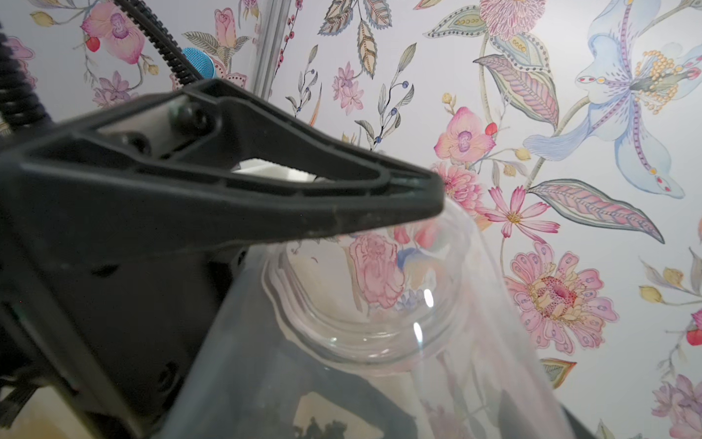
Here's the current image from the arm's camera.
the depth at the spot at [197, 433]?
3.6 inches
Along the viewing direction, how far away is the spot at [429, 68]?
22.5 inches
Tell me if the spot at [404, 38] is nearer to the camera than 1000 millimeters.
Yes
